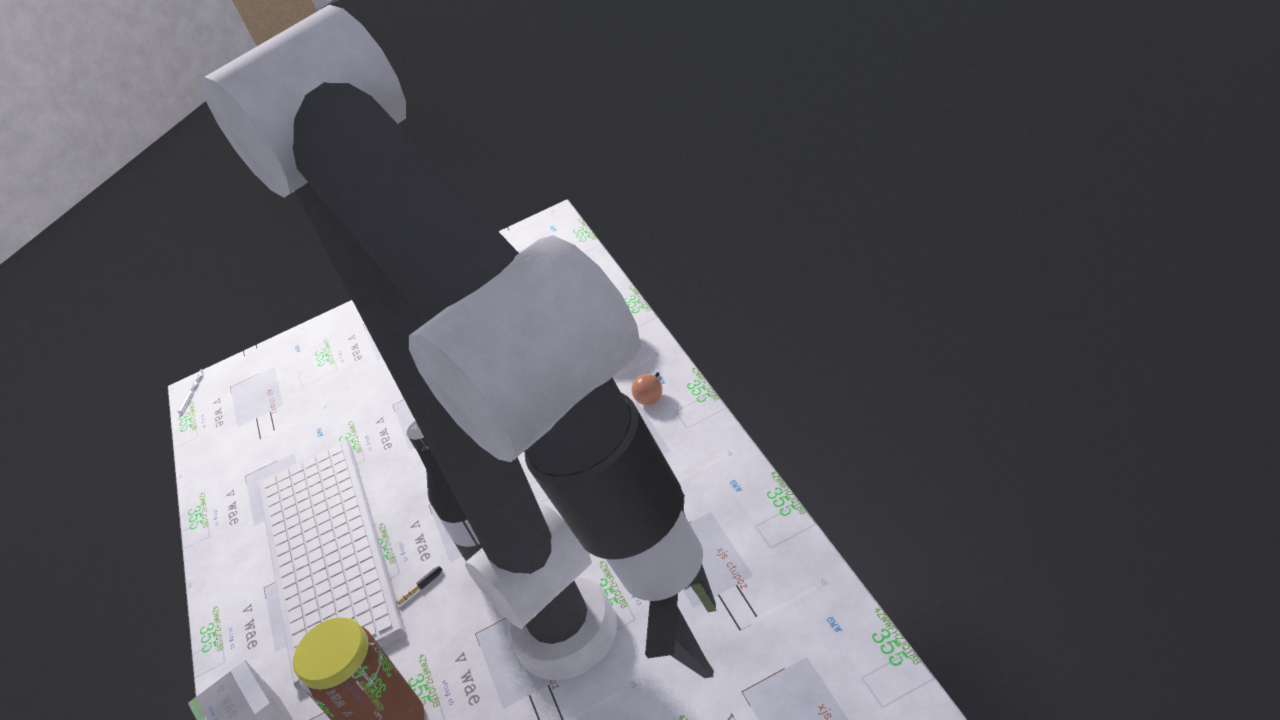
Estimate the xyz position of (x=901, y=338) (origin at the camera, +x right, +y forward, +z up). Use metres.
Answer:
(0.635, 2.642, 0.052)

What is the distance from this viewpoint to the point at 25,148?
4300mm

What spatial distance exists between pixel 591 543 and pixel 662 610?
0.079 metres

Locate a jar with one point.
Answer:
(352, 674)

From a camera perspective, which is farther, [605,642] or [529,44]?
[529,44]

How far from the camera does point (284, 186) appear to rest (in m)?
0.677

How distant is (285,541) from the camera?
1.356 meters

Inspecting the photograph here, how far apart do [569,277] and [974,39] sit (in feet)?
11.059

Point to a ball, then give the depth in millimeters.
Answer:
[646, 389], 1358 millimeters

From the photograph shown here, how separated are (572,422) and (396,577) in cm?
77.4

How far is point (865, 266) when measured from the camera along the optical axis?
113.22 inches

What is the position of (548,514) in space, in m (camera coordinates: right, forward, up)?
(-0.089, 1.061, -0.151)

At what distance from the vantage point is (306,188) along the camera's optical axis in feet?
2.314

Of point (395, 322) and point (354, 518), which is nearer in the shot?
point (395, 322)

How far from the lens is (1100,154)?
2.959m

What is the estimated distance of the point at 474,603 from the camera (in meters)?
1.224

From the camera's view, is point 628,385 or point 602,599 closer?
point 602,599

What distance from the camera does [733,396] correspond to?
2.649 metres

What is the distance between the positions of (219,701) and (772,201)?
238.8cm
